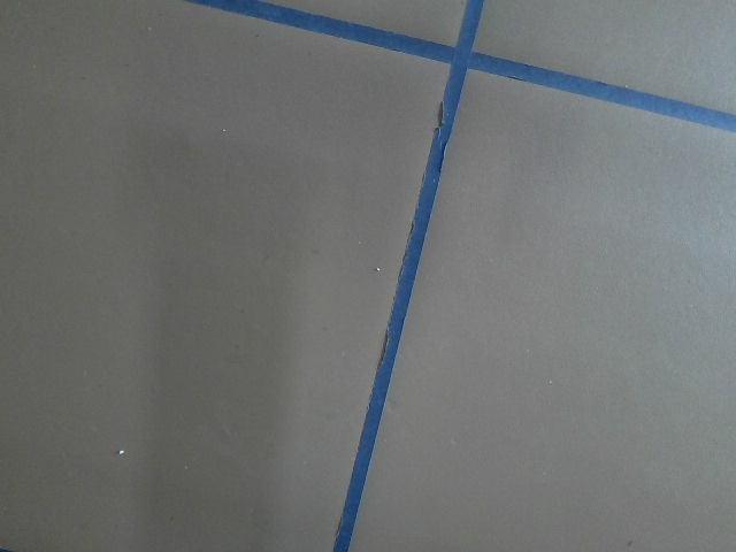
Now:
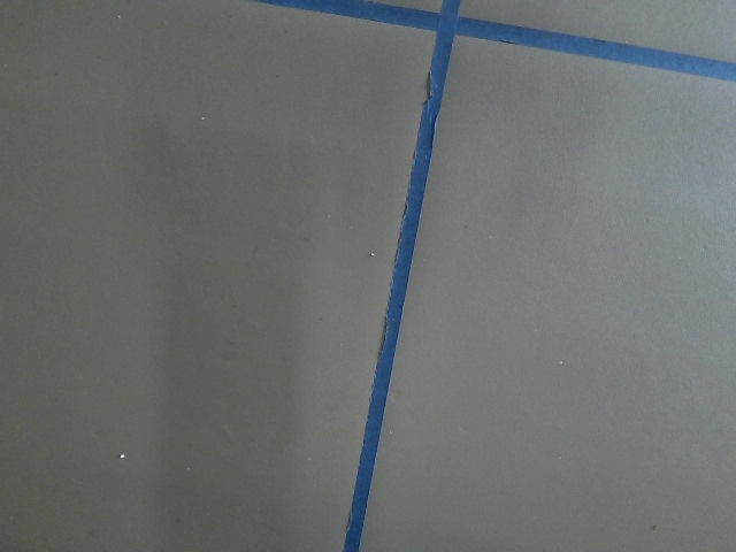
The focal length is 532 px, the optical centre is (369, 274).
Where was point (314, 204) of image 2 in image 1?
[325, 218]
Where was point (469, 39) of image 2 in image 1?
[481, 73]
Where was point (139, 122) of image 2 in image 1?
[163, 130]
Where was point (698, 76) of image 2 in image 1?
[690, 122]
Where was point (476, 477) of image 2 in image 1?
[464, 488]
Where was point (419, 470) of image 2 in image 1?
[409, 479]
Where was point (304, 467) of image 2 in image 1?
[299, 471]
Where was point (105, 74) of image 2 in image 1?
[132, 82]
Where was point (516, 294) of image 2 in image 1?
[512, 315]
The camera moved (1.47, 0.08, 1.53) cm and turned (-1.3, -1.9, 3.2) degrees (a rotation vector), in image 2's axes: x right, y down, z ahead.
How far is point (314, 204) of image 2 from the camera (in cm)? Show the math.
Same point in image 1: (325, 218)
Lens distortion: small
With the camera's turn undone = (325, 218) rotated by (1.3, 1.9, -3.2) degrees = (339, 208)
Disparity in x = 339 - 314 = 25 px
Pixels from centre = 339 - 369 = -30 px
Depth = (focal length · move right - pixels from centre · move ahead) / disparity = (532 · 1.47 - (-30) · 1.53) / 25 = (782.04 - (-45.9)) / 25 = 827.94 / 25 = 33.1 cm
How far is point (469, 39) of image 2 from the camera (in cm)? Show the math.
Same point in image 1: (481, 73)
Lens distortion: small
With the camera's turn undone = (481, 73) rotated by (1.3, 1.9, -3.2) degrees = (489, 51)
Disparity in x = 489 - 469 = 20 px
Pixels from centre = 489 - 369 = 120 px
Depth = (focal length · move right - pixels from centre · move ahead) / disparity = (532 · 1.47 - 120 · 1.53) / 20 = (782.04 - 183.6) / 20 = 598.44 / 20 = 29.9 cm
